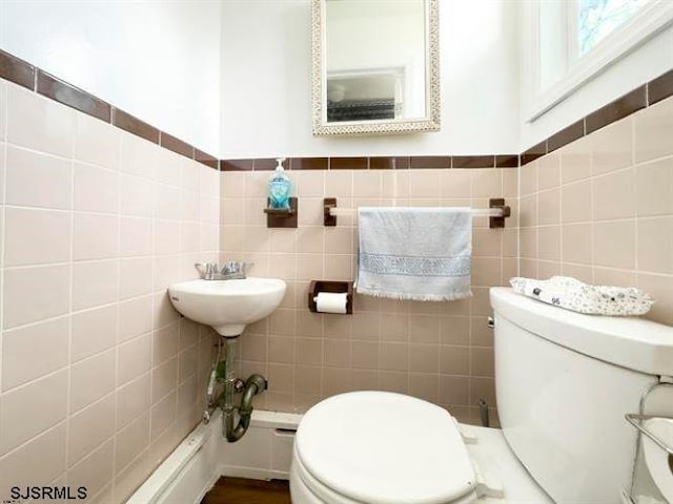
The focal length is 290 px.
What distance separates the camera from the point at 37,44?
599 millimetres

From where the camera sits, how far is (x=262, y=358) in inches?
50.2

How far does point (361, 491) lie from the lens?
0.54m

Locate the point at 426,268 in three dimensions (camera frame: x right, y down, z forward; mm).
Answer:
(343, 62, 1104)

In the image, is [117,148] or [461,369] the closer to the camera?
[117,148]

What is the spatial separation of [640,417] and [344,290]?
2.96 feet

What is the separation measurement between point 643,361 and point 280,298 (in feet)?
2.96

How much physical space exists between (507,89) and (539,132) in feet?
0.87

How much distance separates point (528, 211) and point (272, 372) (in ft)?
4.03

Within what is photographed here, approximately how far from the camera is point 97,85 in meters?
0.73

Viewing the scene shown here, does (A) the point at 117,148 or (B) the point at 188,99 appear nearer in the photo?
(A) the point at 117,148

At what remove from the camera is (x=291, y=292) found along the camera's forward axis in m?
1.25

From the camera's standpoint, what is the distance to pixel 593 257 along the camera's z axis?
0.77 metres

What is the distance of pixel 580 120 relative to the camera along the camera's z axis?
83cm

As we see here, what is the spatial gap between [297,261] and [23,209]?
82 centimetres

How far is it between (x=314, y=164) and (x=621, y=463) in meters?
1.19

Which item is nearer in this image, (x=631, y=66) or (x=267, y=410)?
(x=631, y=66)

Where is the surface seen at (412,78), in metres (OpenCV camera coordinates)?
(0.31, -0.71, 1.18)

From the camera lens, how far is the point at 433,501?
53cm

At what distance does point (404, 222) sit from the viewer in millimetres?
1114

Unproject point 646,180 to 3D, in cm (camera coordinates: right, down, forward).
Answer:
(67, -16, 63)
